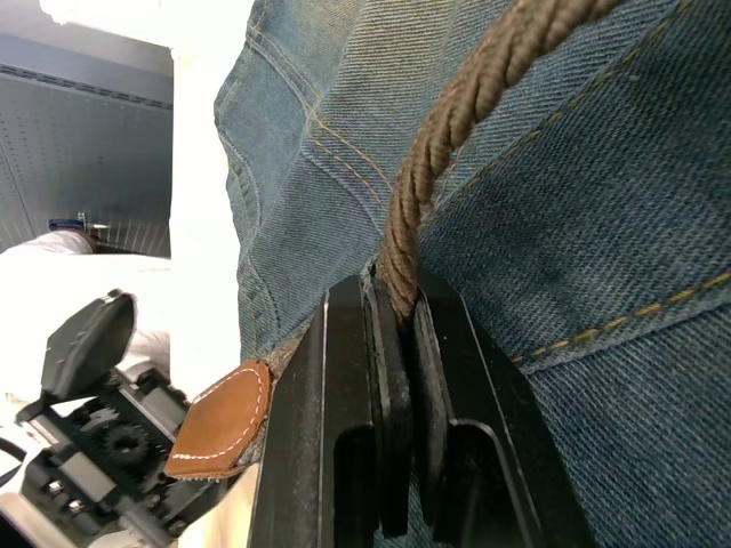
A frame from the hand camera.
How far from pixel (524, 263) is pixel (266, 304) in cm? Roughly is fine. Estimated: 11 cm.
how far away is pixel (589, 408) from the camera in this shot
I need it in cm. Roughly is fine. 8 cm.
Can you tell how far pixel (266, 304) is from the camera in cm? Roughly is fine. About 17 cm from the camera.
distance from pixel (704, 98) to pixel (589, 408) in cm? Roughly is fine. Close to 6 cm.
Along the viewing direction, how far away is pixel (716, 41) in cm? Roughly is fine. It's about 7 cm away.
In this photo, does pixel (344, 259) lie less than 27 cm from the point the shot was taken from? Yes
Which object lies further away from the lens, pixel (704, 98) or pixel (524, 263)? Pixel (524, 263), I'd say.
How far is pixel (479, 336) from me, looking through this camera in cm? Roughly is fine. Pixel (479, 336) sits about 7 cm away.
